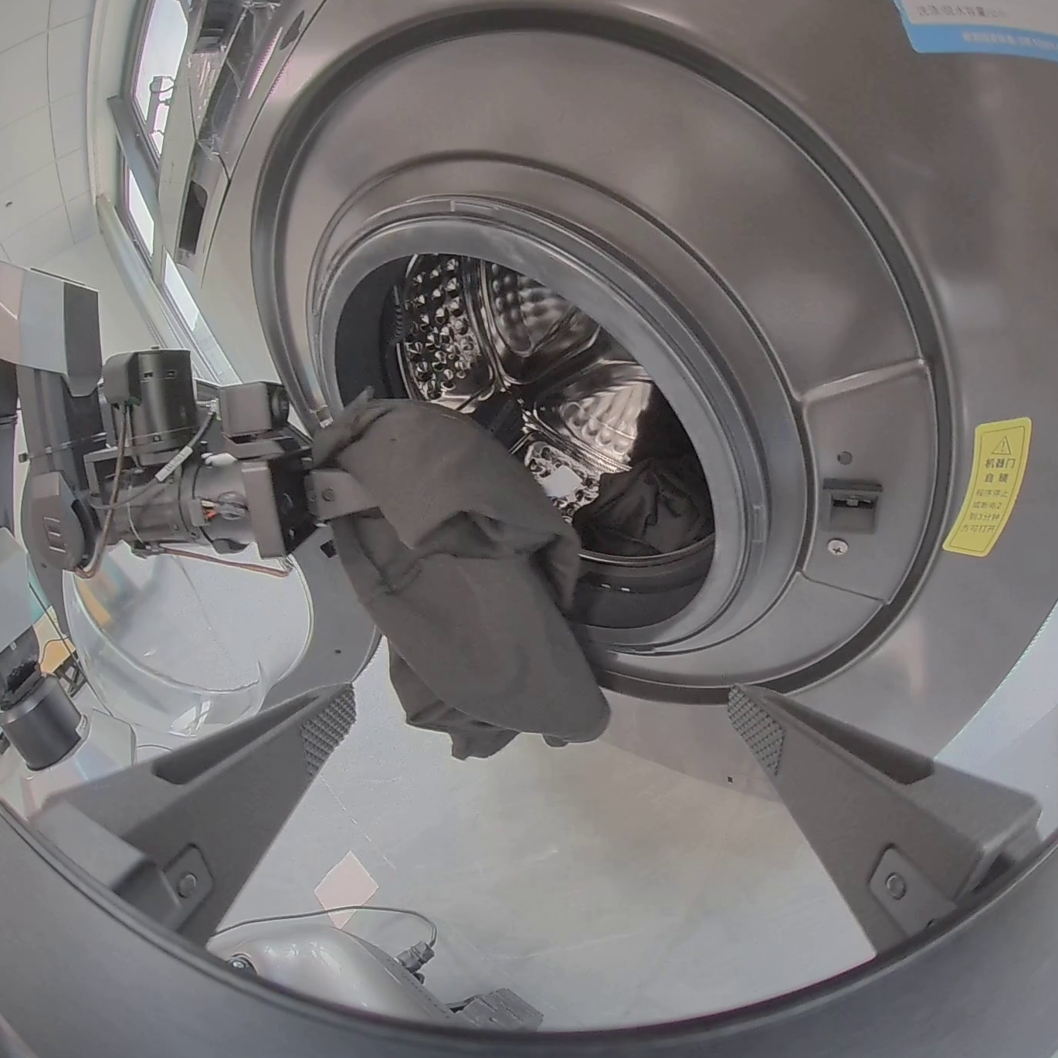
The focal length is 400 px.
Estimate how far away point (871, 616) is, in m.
0.136
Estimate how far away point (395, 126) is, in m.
0.121
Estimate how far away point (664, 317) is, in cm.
12.0
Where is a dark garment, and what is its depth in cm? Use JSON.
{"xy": [461, 567], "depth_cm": 22.1}
